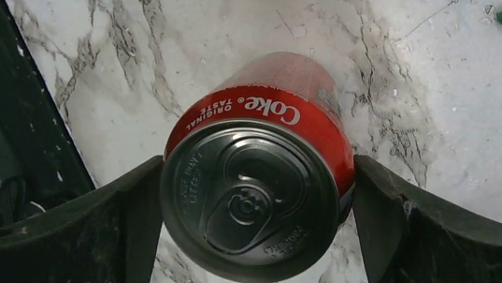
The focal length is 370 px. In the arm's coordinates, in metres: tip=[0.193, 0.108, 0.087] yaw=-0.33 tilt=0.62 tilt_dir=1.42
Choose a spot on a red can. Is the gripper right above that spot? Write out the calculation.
Red can: pixel (258, 177)
Going straight down, the gripper lands at: (258, 161)
Error right in the image: about 0.006 m
Error up in the image: about 0.013 m, after correcting for the viewing angle (in raw pixels, the point is below the landing spot)
Image right, in the arm's axes = (cos(yaw), sin(yaw)) = (cos(-0.33), sin(-0.33)) = (0.946, -0.324)
Image up, in the arm's axes = (-sin(yaw), cos(yaw)) = (0.324, 0.946)
Move = error right * image right + error up * image up = 0.006 * (0.946, -0.324) + 0.013 * (0.324, 0.946) = (0.010, 0.010) m
Target = tip + move = (0.193, 0.108) + (0.010, 0.010) = (0.203, 0.118) m
Length of the move = sqrt(0.010^2 + 0.010^2) = 0.014 m
Lined up (within 0.02 m)? 0.014 < 0.02, so yes
